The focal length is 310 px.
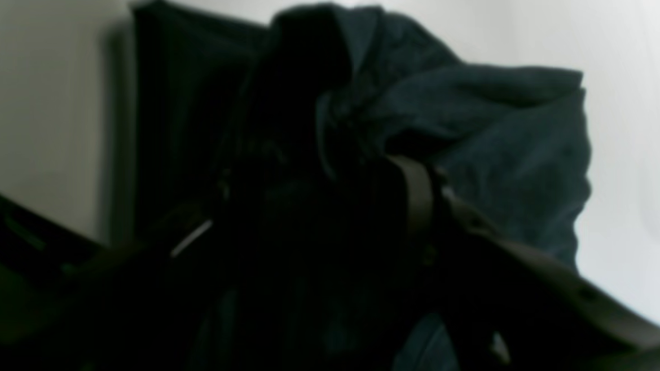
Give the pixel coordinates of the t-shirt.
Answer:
[493, 118]

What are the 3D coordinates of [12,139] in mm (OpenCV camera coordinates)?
(-106, -15, 99)

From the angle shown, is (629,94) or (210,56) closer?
(210,56)

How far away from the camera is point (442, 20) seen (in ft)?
0.58

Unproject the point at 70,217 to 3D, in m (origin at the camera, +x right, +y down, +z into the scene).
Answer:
(-0.094, 0.012, 0.107)

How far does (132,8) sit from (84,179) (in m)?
0.07

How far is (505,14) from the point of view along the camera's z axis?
204 mm

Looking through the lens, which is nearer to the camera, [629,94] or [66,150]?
[66,150]

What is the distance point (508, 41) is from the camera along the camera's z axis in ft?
0.67

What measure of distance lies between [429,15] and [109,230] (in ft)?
0.62

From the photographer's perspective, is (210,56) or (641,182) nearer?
(210,56)

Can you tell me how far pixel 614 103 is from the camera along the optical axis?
0.928ft

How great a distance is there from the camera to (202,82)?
4.50 inches

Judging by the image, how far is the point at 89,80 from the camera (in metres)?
0.11

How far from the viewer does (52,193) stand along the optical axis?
0.10 m

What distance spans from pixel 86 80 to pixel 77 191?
4.0 cm

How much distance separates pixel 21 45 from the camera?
99 mm
